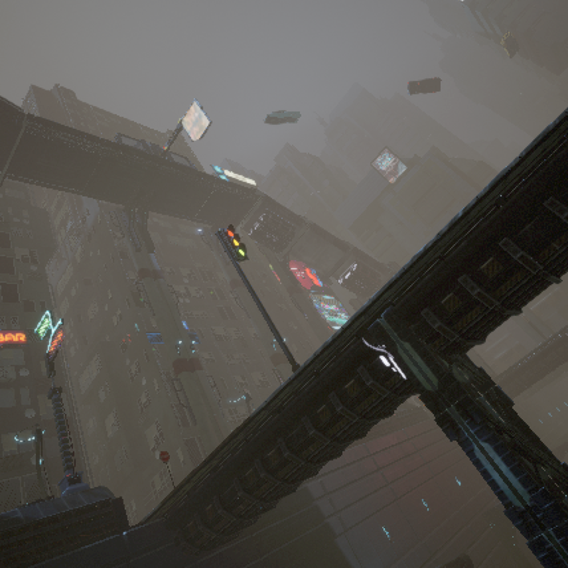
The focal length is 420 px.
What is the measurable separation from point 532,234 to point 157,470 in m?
34.1

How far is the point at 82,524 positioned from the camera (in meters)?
17.0

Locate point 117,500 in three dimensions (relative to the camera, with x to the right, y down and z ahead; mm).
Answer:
(-6854, 8650, 18129)

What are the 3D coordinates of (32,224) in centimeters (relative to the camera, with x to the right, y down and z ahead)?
(-2510, -603, 4022)

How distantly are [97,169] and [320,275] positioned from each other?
31.3 m

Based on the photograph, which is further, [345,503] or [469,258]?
[345,503]

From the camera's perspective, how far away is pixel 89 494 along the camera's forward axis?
18.0m

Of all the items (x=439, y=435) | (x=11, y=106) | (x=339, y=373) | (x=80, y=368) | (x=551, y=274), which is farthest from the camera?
(x=80, y=368)

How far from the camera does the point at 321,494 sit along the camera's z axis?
82.8ft

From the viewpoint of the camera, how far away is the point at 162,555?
17.6 m

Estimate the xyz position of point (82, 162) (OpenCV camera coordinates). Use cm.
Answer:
(-1635, -995, 3240)

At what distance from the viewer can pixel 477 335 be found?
12.4 meters

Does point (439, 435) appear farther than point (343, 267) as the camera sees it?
No

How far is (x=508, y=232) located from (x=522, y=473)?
5656mm

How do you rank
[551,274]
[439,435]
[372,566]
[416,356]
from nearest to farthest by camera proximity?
[551,274], [416,356], [372,566], [439,435]

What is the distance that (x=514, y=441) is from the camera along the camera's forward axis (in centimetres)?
1193

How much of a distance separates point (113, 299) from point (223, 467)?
3026 centimetres

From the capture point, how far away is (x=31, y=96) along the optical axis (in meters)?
57.8

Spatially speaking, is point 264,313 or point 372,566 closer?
point 264,313

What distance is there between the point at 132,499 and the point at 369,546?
73.8 feet

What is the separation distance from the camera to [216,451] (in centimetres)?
1589

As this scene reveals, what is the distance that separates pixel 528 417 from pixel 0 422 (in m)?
56.5

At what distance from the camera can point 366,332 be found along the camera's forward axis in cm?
1414
